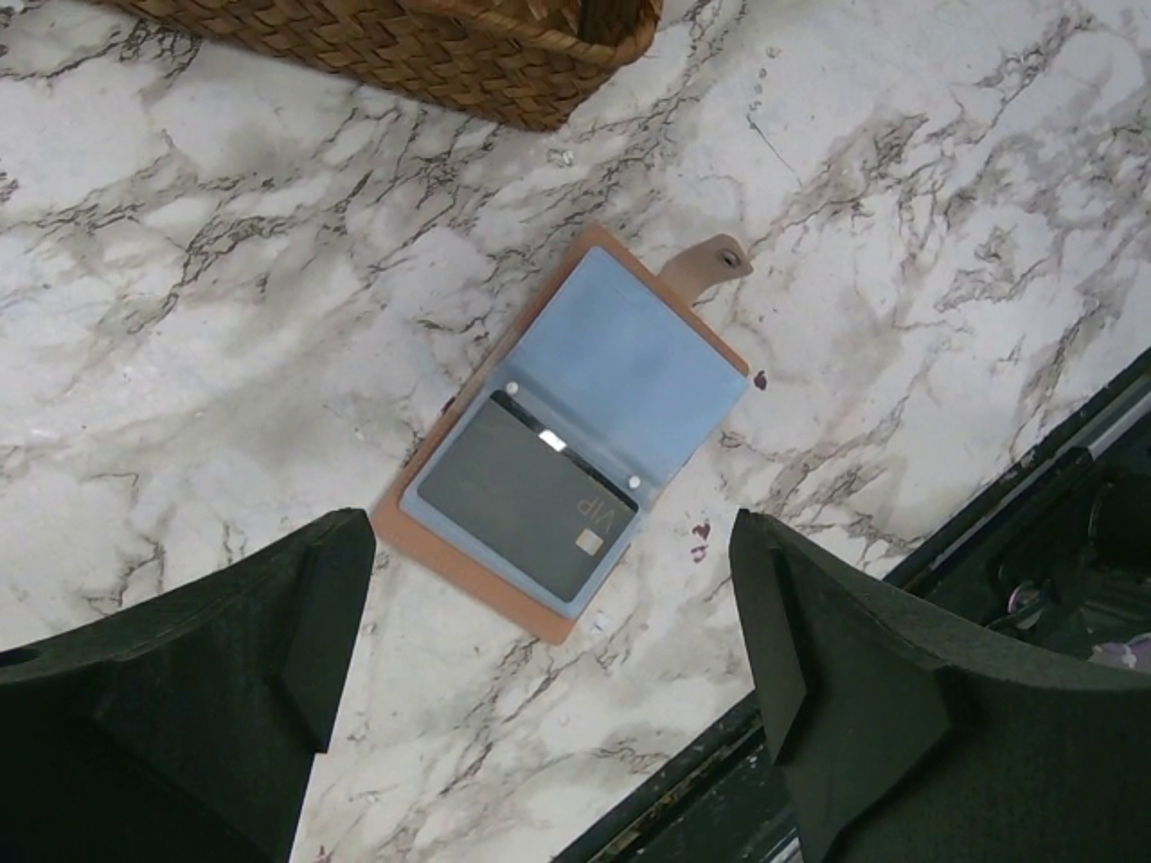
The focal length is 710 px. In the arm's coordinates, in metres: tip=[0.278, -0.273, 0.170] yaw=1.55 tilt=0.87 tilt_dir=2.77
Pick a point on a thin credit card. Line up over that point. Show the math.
Thin credit card: at (509, 480)
Going straight down, the gripper lands at: (428, 464)
Gap right in the image ≈ 0.033 m
Gap up in the image ≈ -0.008 m
Image right, in the arm's axes = (cos(yaw), sin(yaw)) = (cos(1.55), sin(1.55)) = (0.021, 1.000)
Image up, in the arm's axes = (-sin(yaw), cos(yaw)) = (-1.000, 0.021)
Move = gap right × image right + gap up × image up = 0.033 × (0.021, 1.000) + (-0.008) × (-1.000, 0.021) = (0.009, 0.033) m
New position = tip + move = (0.278, -0.273) + (0.009, 0.033) = (0.287, -0.240) m
Length of the move = √(0.009² + 0.033²) = 0.034 m
Lined up already (within 0.02 m)? 0.034 ≥ 0.02, so no
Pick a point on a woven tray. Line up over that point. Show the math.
Woven tray: at (509, 62)
Going straight down, the gripper lands at: (428, 464)
Gap right in the image ≈ 0.019 m
Gap up in the image ≈ 0.137 m
Image right, in the arm's axes = (cos(yaw), sin(yaw)) = (cos(1.55), sin(1.55)) = (0.021, 1.000)
Image up, in the arm's axes = (-sin(yaw), cos(yaw)) = (-1.000, 0.021)
Move = gap right × image right + gap up × image up = 0.019 × (0.021, 1.000) + 0.137 × (-1.000, 0.021) = (-0.137, 0.022) m
New position = tip + move = (0.278, -0.273) + (-0.137, 0.022) = (0.141, -0.251) m
Length of the move = √((-0.137)² + 0.022²) = 0.139 m
Lined up already (within 0.02 m)? 0.139 ≥ 0.02, so no
